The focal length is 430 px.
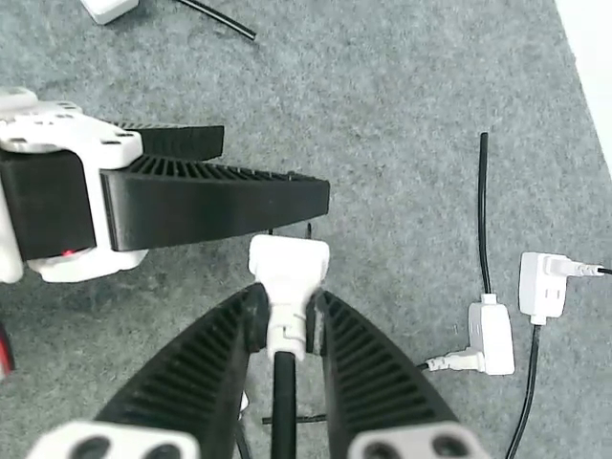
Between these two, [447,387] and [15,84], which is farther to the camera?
[447,387]

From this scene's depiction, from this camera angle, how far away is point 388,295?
31.2 centimetres

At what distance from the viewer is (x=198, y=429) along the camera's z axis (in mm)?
80

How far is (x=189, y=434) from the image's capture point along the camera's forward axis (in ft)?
0.257

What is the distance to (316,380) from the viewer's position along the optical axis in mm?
291

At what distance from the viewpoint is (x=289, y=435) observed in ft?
0.335

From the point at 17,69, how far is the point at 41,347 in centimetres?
16.2

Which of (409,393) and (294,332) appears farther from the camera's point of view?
(294,332)

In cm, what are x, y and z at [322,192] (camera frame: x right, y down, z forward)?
(0.3, -1.3, 15.0)

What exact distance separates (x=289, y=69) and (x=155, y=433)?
0.890ft

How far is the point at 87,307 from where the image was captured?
9.99 inches

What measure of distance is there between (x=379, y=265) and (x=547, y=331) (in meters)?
0.161

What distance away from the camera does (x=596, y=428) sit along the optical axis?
1.207 ft

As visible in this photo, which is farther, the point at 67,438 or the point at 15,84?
the point at 15,84

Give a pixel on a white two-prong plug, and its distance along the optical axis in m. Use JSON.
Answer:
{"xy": [290, 263], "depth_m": 0.136}

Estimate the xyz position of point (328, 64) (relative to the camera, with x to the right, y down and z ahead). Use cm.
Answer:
(1.0, -11.9, 31.0)

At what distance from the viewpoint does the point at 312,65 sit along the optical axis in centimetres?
30.6

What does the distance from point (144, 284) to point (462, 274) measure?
0.745ft
